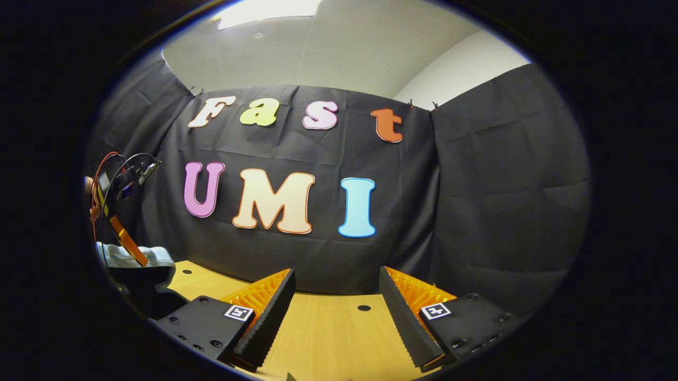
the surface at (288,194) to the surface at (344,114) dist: 60.0cm
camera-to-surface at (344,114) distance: 86.4cm
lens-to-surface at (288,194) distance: 70.3cm
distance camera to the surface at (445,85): 105.2cm
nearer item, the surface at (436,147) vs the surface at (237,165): the surface at (237,165)
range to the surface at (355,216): 73.2cm
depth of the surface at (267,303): 8.5cm
